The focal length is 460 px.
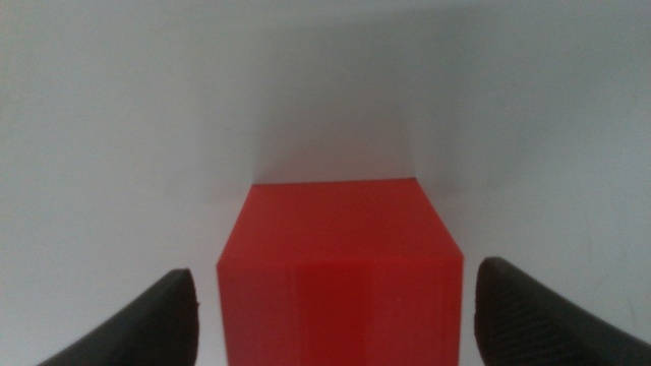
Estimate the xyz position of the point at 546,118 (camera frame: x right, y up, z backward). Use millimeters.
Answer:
(64, 20, -136)

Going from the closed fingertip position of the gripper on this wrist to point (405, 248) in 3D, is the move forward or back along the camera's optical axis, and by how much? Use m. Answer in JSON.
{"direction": "back", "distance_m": 0.019}

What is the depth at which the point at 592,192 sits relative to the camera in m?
0.143

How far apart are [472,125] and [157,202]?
0.097 metres

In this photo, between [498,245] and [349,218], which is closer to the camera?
[349,218]

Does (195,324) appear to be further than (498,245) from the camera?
No

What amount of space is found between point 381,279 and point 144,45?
0.091 metres

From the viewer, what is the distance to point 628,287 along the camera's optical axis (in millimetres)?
151

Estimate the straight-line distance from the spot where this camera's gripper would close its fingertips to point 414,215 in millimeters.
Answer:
28

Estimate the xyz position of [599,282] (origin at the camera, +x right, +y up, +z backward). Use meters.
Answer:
(0.087, -0.032, -0.150)

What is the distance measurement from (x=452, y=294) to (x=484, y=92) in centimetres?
5.9

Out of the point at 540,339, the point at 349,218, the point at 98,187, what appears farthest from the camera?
the point at 98,187

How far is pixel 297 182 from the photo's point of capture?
0.140 meters

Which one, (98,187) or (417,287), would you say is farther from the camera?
(98,187)

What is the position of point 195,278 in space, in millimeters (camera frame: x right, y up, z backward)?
(-43, -30, -148)

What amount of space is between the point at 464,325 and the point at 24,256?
14.3cm

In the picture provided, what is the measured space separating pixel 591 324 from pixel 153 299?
0.086 meters

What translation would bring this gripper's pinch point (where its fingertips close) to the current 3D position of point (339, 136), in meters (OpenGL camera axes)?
(-0.001, 0.043, -0.017)

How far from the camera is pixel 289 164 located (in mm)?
138

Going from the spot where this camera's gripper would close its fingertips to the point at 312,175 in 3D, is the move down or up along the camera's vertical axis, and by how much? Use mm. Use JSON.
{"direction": "up", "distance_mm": 32}

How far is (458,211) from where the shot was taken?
14.3 centimetres

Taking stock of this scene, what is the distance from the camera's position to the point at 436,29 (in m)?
0.128

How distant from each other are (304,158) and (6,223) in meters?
0.094

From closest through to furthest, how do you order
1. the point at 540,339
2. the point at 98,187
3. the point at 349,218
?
the point at 540,339
the point at 349,218
the point at 98,187

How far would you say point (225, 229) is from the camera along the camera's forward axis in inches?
5.64

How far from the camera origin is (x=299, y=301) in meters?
0.093

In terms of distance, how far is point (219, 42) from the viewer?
5.04 inches
